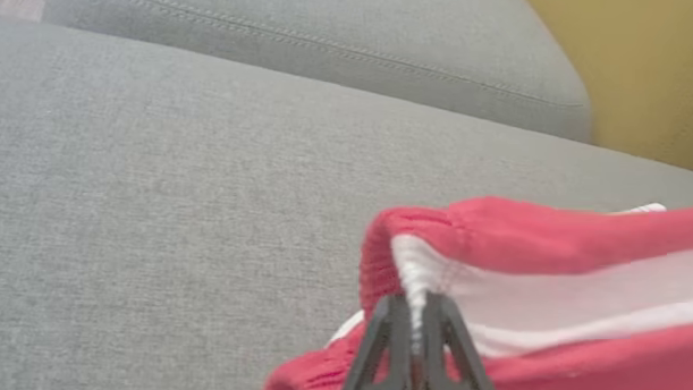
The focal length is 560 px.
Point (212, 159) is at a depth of 274 millimeters.
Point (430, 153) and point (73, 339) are 220 millimeters apart.
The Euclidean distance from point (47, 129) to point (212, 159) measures 70 millimeters.
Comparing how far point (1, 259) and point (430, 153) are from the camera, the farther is point (430, 153).
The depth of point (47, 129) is 262 millimeters.
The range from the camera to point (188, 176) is 260 millimeters.
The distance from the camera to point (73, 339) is 184 millimeters.
